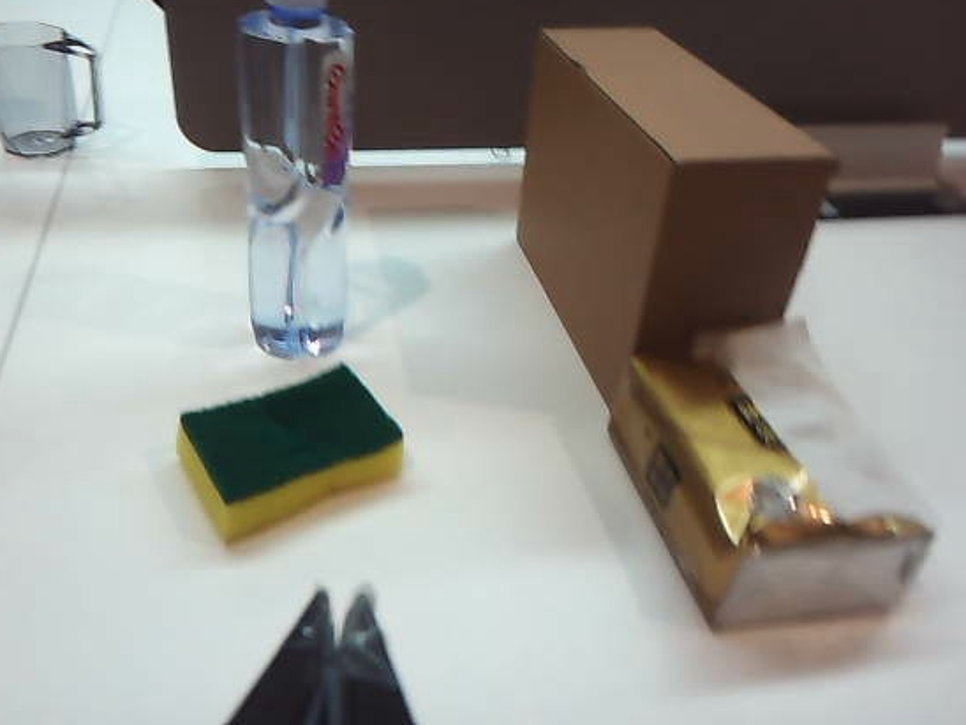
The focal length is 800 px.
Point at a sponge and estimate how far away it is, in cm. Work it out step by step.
Location: (263, 455)
Edges: (193, 482), (381, 407)
Size in pixels = sqrt((381 - 193)^2 + (482 - 407)^2) = 202 px
Physical size ≈ 10.7 cm
Distance from the camera = focal length * physical size / size in pixels = 800 * 10.7 / 202 = 42.4 cm
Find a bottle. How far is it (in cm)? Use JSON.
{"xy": [293, 46], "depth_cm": 41.8}
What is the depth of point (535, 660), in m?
0.36
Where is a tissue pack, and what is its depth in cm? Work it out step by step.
Location: (751, 531)
Edges: (686, 580), (790, 445)
Size in pixels = sqrt((790 - 686)^2 + (580 - 445)^2) = 170 px
Physical size ≈ 8.3 cm
Distance from the camera = focal length * physical size / size in pixels = 800 * 8.3 / 170 = 39.1 cm
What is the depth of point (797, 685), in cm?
36.0
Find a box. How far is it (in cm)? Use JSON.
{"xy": [670, 200], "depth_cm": 41.3}
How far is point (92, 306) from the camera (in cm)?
56.1
